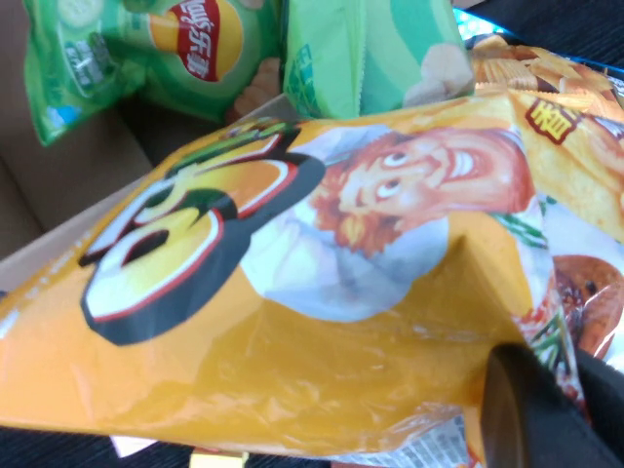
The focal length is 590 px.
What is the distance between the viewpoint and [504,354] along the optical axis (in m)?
0.106

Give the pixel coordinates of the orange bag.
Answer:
[292,322]

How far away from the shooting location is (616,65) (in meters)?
0.510

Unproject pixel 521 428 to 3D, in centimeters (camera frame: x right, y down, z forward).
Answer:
(2.9, 2.6, 8.2)

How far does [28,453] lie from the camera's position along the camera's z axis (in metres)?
0.453

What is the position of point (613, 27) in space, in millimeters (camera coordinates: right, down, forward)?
(264, -186, 513)

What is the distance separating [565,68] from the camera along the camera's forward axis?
0.460 m

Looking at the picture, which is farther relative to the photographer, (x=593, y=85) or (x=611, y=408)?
(x=593, y=85)

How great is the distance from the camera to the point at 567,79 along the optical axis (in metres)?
0.446

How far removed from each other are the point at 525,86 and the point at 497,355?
376mm

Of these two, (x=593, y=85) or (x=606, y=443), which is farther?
(x=593, y=85)

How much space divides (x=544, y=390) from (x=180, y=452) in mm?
412

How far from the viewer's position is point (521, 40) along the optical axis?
49.5 cm

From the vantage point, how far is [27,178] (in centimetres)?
46.1

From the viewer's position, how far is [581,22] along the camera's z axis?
20.21 inches

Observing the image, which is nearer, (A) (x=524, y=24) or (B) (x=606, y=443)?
(B) (x=606, y=443)

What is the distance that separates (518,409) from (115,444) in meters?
0.431

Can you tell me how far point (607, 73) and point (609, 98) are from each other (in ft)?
0.171
